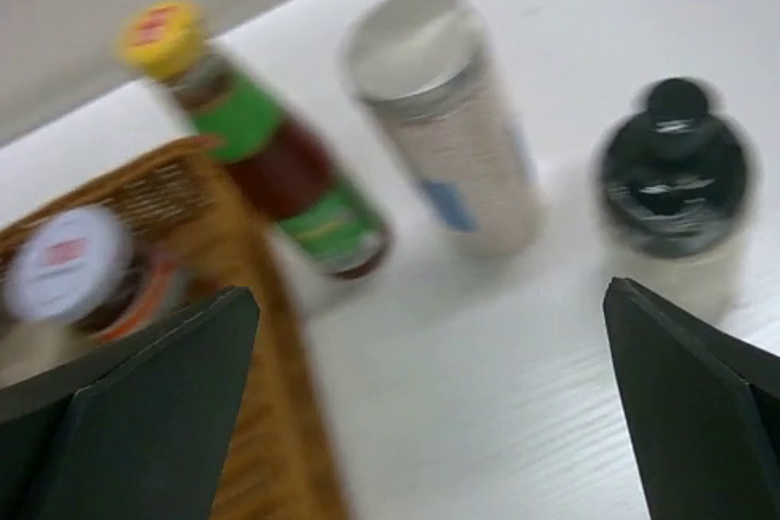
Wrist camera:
What's the along-axis gap between the gripper tips and the yellow cap in inches? Answer in JSON.
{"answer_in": 4.7}
How far to the side of the end effector does the wicker tray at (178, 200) lie in inches? Answer in JSON. Positive means right.
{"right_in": -6.9}
what sideways move puts the gripper in line with the black-lidded jar at (676, 173) in inches? Answer in JSON. Count right as positive.
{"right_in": 3.4}
State the lateral offset of the silver-lidded jar at (417, 56) with respect to the gripper tips. In inches, please. Answer in JSON. Positive means right.
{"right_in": -0.3}
